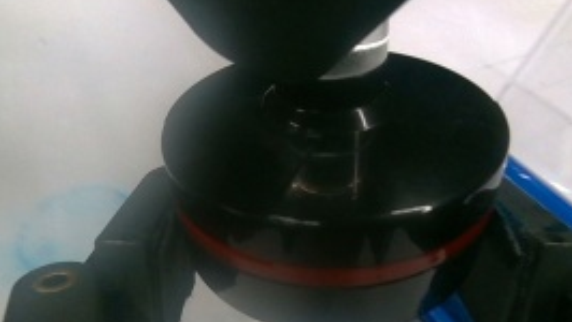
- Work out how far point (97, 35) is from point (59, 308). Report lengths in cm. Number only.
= 25.3
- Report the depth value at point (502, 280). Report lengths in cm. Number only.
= 7.9
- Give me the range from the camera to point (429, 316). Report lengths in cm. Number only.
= 14.0
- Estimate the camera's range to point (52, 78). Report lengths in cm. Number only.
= 24.5
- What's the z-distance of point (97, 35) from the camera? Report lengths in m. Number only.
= 0.280
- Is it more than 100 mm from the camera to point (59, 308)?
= no
